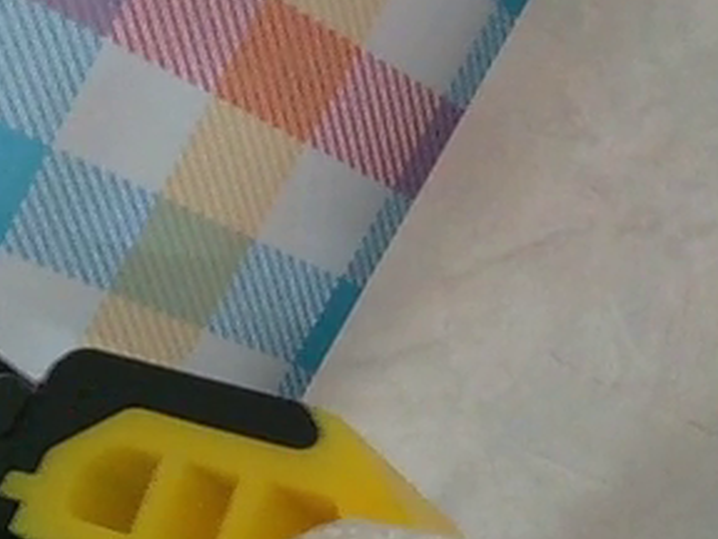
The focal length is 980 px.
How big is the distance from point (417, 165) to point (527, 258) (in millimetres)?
230

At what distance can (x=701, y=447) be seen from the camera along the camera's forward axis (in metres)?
0.454

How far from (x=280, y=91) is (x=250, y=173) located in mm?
68

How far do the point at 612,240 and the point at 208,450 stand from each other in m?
0.469

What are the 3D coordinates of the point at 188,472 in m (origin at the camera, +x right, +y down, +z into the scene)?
(-0.021, 0.025, 0.119)

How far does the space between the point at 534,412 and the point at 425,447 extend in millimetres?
96

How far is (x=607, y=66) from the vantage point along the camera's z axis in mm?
624

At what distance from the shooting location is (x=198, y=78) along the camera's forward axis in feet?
2.387

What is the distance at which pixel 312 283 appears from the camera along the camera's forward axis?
2.705ft

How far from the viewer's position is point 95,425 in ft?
0.411

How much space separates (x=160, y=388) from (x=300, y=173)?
665 mm

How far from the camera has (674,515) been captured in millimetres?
452

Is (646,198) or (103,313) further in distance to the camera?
(103,313)

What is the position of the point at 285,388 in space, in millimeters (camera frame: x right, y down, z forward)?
(-63, 102, 851)

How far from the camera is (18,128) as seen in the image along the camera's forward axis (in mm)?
691

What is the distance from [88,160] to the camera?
71.8 centimetres

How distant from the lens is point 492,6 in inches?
31.40

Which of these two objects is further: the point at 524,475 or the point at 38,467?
the point at 524,475

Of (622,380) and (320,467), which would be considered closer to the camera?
(320,467)

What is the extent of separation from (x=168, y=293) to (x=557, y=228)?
0.328m

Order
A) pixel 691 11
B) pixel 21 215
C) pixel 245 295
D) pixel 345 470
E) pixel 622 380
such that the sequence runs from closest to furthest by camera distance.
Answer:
pixel 345 470 → pixel 622 380 → pixel 691 11 → pixel 21 215 → pixel 245 295

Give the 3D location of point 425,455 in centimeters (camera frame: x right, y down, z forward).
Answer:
(4.2, 11.8, 62.5)

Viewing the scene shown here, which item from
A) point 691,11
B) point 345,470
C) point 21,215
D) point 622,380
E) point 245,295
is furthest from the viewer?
point 245,295
